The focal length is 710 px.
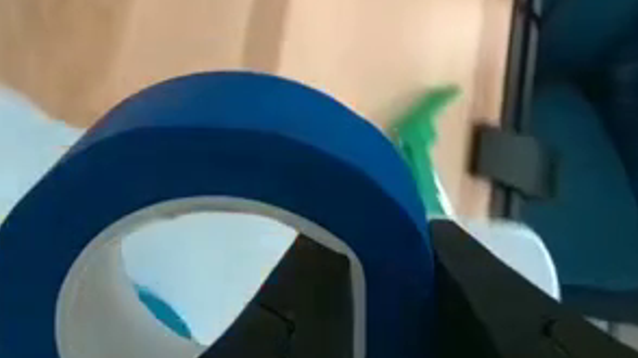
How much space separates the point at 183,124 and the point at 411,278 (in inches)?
1.31

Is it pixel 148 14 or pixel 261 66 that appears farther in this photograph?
pixel 261 66

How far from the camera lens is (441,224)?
10.5 cm

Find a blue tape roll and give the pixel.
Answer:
(213, 239)

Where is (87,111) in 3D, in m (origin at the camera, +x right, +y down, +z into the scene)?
(-0.072, -0.021, 0.220)

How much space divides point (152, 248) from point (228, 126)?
0.155 metres

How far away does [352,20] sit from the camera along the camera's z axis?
28.3cm

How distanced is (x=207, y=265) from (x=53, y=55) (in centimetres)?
8.4

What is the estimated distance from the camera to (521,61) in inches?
13.72

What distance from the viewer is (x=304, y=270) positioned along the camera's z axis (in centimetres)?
8.6

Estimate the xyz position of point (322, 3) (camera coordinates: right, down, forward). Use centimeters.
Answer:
(0.1, -7.0, 27.4)

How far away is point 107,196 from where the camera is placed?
85 millimetres

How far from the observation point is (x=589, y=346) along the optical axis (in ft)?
0.221

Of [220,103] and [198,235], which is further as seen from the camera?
[198,235]

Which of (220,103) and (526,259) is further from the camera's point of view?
(526,259)

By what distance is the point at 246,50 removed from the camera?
253 millimetres

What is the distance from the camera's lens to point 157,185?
85 millimetres

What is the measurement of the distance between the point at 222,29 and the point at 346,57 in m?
0.056
